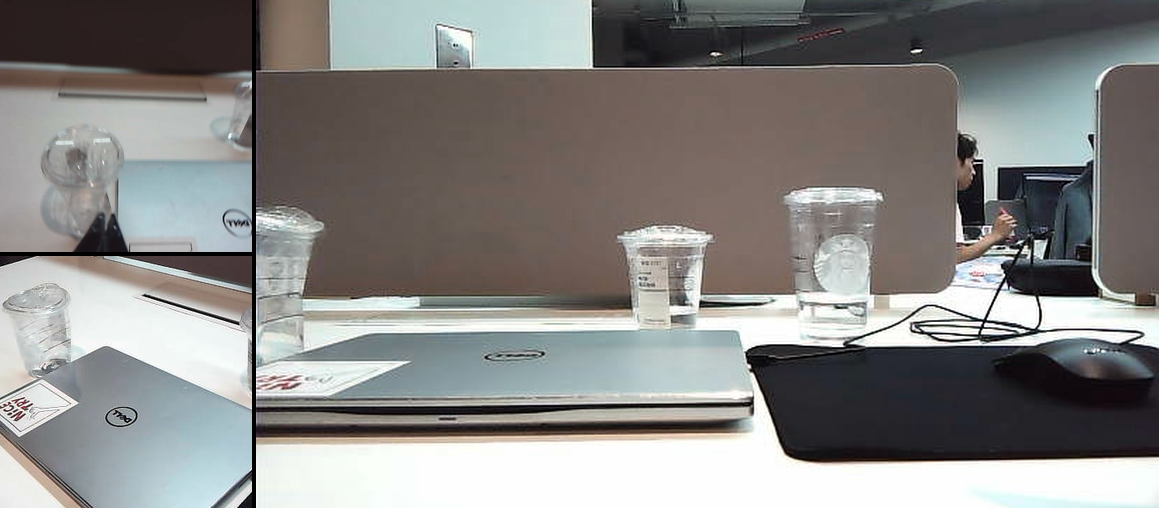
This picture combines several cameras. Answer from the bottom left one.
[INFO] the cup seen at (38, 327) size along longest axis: 123 millimetres.
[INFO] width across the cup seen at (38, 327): 82 millimetres.
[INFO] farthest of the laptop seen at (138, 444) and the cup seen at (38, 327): The cup.
